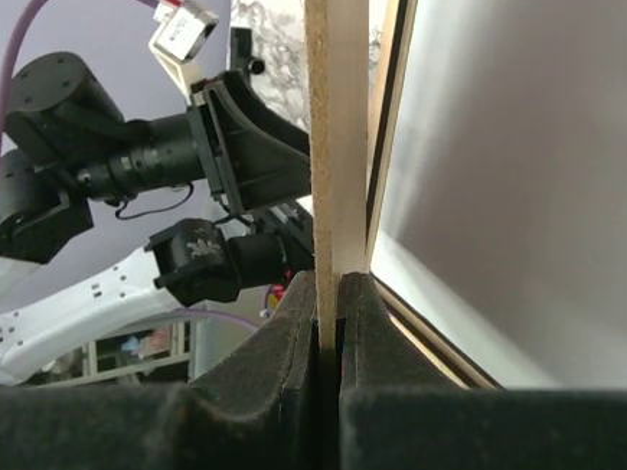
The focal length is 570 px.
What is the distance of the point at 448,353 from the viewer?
17.61 inches

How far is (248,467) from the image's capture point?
0.052 meters

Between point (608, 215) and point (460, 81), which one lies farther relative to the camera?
point (460, 81)

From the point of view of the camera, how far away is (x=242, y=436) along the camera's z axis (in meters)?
0.046

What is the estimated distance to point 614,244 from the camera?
12.15 inches

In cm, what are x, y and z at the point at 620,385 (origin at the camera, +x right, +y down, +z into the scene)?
(17.9, 8.8, 31.8)

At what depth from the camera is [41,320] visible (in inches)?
23.31

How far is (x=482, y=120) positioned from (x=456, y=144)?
31 millimetres

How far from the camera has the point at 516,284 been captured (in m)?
0.378

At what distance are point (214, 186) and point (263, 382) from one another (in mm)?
375

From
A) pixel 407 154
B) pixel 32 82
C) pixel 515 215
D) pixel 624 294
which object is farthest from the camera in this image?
pixel 407 154

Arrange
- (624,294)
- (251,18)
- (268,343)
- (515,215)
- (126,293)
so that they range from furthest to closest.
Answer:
(251,18)
(126,293)
(515,215)
(624,294)
(268,343)

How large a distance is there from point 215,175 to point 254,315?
402 millimetres

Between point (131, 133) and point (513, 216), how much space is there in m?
0.295

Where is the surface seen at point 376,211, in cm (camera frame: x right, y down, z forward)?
(5.7, -2.1, 50.2)

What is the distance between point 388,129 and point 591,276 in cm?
21.3

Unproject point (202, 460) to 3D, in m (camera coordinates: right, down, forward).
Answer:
(-0.008, 0.016, 0.041)

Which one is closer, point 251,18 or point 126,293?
point 126,293

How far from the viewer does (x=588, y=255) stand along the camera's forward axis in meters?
0.325

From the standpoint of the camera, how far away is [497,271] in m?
0.392

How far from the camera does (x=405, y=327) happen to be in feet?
1.617

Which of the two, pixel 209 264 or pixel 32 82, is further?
pixel 209 264

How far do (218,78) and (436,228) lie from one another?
8.83 inches
